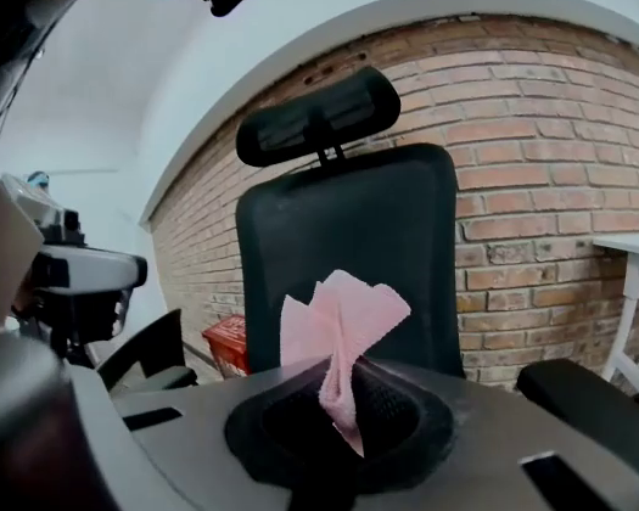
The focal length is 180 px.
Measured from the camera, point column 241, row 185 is 0.83m away.
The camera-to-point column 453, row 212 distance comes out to 0.31m.
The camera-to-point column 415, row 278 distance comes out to 0.34m.
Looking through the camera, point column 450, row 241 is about 0.31m away.
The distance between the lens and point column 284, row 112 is 0.39m.
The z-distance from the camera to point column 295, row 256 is 0.46m.
